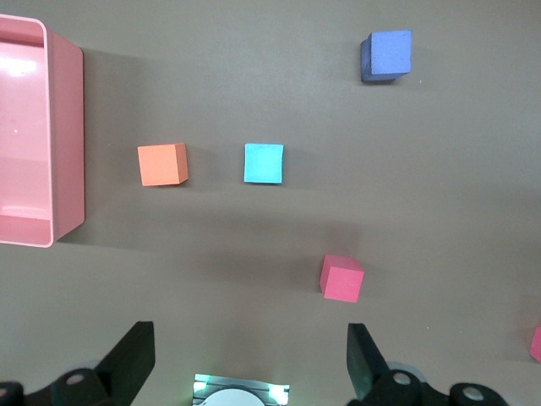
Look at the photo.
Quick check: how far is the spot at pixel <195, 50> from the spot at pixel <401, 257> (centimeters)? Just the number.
51.4
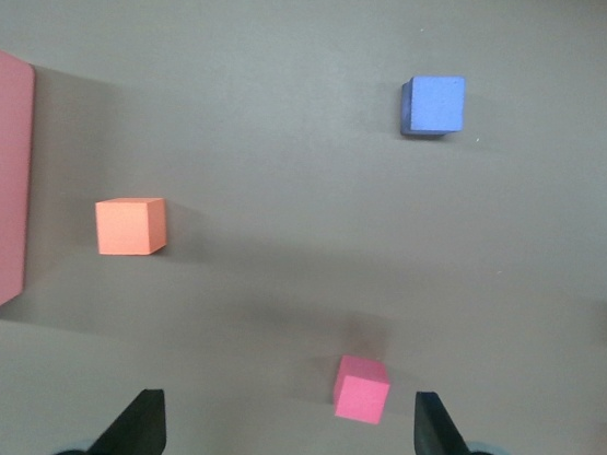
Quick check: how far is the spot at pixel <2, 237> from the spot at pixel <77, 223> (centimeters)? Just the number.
8.2
